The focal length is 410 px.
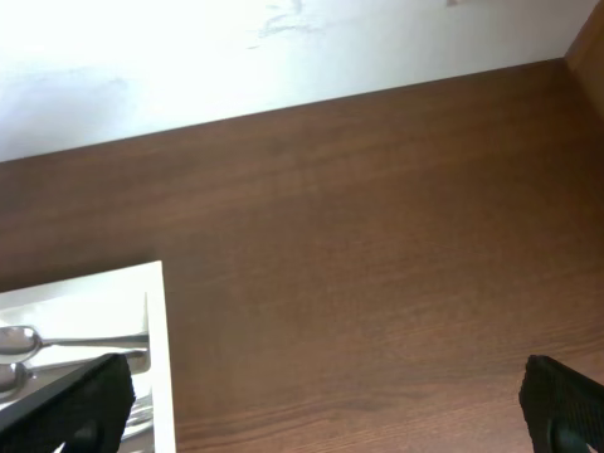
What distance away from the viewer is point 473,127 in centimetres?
56.9

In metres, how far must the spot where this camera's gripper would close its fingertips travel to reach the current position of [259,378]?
0.375

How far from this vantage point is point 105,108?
21.12 inches

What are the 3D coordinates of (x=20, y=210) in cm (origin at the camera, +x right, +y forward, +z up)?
(-36.8, 55.1, 2.1)

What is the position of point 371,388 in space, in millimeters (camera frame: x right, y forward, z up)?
(75, 432, -172)

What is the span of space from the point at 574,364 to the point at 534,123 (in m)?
0.331

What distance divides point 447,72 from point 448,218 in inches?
9.48

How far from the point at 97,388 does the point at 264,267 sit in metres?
0.415

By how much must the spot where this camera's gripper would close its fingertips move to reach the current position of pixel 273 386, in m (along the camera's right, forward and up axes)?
(-0.034, 0.344, -0.137)

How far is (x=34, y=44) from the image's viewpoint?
0.440 metres

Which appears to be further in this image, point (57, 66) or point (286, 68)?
point (286, 68)

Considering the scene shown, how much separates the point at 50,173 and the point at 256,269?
0.324 meters

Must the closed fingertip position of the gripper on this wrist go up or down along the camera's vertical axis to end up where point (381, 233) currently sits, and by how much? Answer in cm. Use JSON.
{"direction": "up", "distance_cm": 2.6}

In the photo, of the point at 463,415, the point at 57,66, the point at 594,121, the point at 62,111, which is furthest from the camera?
the point at 594,121

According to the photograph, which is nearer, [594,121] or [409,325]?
[409,325]

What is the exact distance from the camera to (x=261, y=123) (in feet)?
1.941

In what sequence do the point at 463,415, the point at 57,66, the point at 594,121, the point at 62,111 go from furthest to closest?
the point at 594,121
the point at 62,111
the point at 57,66
the point at 463,415

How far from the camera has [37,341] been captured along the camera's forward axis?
0.464m

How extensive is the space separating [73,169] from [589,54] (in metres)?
0.761

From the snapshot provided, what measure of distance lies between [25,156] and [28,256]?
15.6cm

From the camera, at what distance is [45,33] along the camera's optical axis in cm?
43.1

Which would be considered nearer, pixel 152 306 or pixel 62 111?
pixel 152 306

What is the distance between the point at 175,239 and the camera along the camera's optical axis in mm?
520

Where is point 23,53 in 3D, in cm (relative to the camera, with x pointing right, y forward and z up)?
(-29.7, 44.7, 18.5)

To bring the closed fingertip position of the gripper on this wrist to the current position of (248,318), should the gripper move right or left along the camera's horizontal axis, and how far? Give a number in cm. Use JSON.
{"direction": "left", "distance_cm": 6.5}

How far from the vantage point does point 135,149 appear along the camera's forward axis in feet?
1.917

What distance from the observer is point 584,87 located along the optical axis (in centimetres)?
59.1
